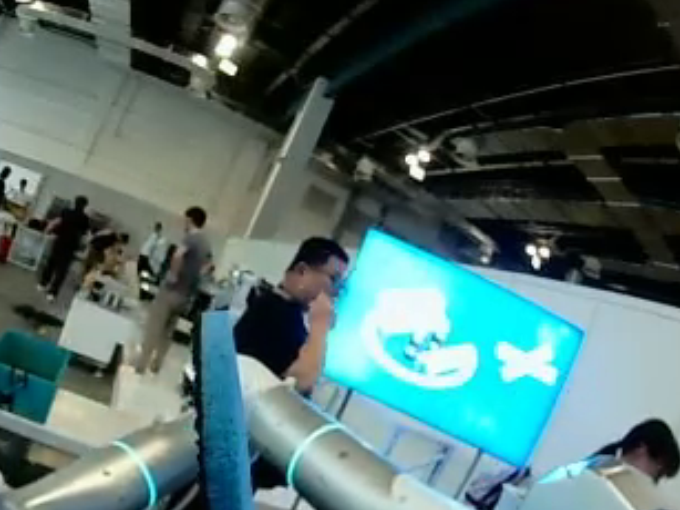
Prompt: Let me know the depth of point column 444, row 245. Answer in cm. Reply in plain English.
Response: From the viewpoint of this photo, point column 444, row 245 is 828.0 centimeters away.

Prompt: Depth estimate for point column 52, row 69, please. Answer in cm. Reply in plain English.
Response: The estimated depth of point column 52, row 69 from the camera is 685.8 centimeters.

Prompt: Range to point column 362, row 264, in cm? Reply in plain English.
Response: From the lens, point column 362, row 264 is about 196.6 centimeters away.

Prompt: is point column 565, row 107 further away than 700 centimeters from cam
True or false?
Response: false

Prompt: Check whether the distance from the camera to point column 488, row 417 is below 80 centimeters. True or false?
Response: false

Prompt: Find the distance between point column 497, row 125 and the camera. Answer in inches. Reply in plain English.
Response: Along the camera's viewing axis, point column 497, row 125 is 241.4 inches out.

